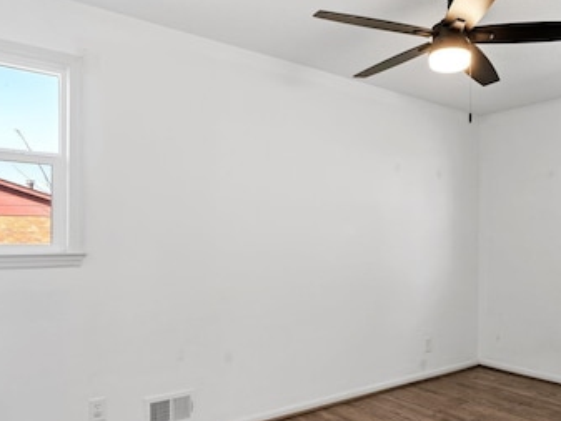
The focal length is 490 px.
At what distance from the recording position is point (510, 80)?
3.81 metres

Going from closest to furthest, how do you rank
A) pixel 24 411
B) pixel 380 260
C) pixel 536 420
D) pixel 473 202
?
1. pixel 24 411
2. pixel 536 420
3. pixel 380 260
4. pixel 473 202

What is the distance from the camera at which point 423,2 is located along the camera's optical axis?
104 inches

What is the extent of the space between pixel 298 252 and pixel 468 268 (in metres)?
2.09

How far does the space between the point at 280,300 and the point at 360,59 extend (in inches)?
72.4

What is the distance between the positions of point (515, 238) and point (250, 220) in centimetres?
271

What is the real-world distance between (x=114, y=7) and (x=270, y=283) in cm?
195

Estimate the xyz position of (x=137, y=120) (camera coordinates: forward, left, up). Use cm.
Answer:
(312, 82, 52)

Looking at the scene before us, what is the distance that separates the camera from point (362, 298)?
4.00 m

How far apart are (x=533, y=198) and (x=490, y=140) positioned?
2.56 feet

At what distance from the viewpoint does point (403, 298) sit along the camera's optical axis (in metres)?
4.26

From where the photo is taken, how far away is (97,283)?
2948 millimetres

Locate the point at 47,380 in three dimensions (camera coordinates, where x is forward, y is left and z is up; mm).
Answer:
(2776, 1219, -914)

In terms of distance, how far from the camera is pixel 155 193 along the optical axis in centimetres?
316

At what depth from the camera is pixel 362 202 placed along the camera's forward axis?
4.05 m

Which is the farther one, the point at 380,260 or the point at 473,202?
the point at 473,202

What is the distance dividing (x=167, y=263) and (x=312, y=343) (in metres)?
1.29

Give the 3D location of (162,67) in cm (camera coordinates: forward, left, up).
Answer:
(322, 70, 87)

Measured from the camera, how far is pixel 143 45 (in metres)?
3.17

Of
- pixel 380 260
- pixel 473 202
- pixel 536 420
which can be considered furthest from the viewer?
pixel 473 202

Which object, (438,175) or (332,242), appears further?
(438,175)

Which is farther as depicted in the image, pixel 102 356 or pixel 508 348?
pixel 508 348

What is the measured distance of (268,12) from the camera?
2.95m
